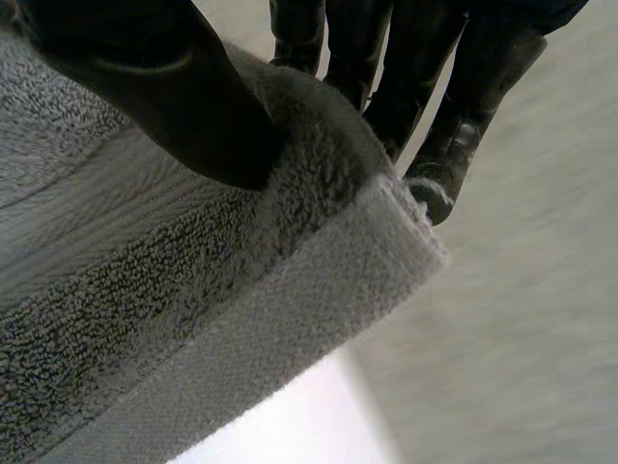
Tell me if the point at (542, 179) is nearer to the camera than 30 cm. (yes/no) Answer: No.
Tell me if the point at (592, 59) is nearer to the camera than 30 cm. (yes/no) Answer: No.
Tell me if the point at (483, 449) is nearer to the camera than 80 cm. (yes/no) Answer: Yes.
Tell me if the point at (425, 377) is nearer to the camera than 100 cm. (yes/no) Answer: Yes.
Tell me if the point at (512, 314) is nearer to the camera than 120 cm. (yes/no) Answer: Yes.
